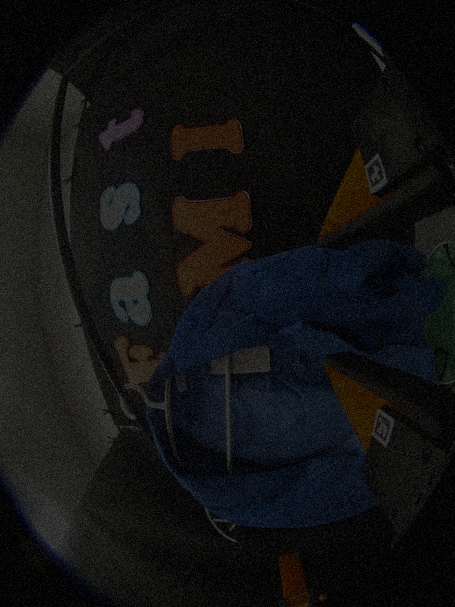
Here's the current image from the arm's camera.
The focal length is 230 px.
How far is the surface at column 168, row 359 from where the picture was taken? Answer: Its depth is about 27.8 centimetres.
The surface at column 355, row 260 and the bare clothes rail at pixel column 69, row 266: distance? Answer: It comes to 41.5 centimetres.
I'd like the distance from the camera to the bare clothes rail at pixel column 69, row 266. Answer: The bare clothes rail at pixel column 69, row 266 sits about 18.0 centimetres away.
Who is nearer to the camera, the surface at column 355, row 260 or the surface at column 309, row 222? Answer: That would be the surface at column 355, row 260.
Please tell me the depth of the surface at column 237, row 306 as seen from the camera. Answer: I'd say 31.1 centimetres.
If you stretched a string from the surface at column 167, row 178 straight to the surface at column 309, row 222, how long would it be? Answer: My estimate is 61.4 centimetres.
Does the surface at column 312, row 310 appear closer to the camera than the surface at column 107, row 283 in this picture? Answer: Yes.
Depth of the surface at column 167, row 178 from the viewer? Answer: 68.9 centimetres.
